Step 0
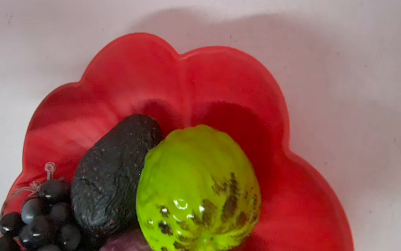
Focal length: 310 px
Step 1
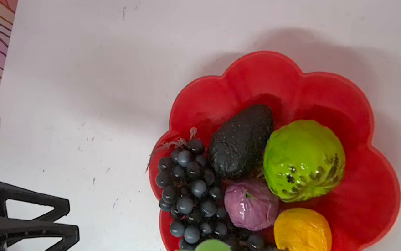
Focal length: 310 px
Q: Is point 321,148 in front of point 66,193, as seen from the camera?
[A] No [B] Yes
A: [B] Yes
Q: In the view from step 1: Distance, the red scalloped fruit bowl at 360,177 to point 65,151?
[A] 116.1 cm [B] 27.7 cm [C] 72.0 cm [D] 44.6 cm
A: [D] 44.6 cm
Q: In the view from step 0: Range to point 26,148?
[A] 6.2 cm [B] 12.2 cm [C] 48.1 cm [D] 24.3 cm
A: [D] 24.3 cm
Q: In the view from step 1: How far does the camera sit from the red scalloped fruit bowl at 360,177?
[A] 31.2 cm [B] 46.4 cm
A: [A] 31.2 cm
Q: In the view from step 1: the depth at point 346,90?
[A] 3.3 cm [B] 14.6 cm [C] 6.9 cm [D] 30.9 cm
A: [D] 30.9 cm
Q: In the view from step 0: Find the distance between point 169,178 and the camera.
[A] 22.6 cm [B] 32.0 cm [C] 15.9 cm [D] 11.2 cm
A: [C] 15.9 cm
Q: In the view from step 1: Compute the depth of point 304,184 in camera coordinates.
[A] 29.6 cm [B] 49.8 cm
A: [A] 29.6 cm
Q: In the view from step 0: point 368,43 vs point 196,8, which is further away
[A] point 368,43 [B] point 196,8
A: [B] point 196,8
